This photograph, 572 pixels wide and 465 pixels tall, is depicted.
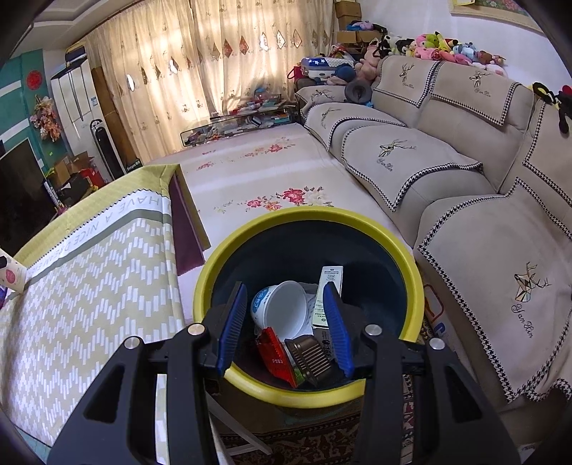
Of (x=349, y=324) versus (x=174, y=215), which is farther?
(x=174, y=215)

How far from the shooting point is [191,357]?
62mm

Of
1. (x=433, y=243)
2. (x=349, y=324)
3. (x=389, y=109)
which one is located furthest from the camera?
(x=389, y=109)

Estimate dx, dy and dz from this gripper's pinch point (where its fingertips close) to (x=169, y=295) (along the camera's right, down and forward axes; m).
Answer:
(-0.104, 0.019, 0.044)

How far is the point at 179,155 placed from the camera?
1.986m

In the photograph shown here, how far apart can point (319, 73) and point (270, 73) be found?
74.5cm

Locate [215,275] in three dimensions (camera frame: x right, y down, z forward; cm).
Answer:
(-7.6, 4.6, 23.3)

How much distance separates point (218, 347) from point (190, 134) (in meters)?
2.642

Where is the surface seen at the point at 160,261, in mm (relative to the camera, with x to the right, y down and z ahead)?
(-126, 28, 198)

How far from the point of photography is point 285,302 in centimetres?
29.9

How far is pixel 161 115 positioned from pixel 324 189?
7.391ft

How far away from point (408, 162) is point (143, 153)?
284.0 centimetres

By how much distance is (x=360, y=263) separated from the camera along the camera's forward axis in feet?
0.904

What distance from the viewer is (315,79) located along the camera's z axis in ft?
5.416

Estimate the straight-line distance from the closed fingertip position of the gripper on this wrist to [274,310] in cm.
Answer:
17.1

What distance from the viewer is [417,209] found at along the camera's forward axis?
0.668 meters

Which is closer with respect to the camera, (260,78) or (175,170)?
(175,170)

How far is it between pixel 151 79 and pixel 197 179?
1.682m

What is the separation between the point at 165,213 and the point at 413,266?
30.9 centimetres

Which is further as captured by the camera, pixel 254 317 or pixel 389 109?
pixel 389 109

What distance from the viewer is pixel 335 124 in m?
1.229

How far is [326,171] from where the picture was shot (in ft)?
4.208

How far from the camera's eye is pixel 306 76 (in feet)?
5.746

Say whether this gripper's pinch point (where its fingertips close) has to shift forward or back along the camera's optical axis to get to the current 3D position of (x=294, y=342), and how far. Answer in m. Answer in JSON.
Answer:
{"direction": "forward", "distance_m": 0.097}

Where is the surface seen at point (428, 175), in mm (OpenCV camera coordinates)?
(524, -213, 650)

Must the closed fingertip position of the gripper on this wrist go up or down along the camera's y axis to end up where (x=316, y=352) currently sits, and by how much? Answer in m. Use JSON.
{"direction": "down", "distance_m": 0.093}

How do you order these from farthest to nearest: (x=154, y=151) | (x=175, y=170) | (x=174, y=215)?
(x=154, y=151), (x=174, y=215), (x=175, y=170)
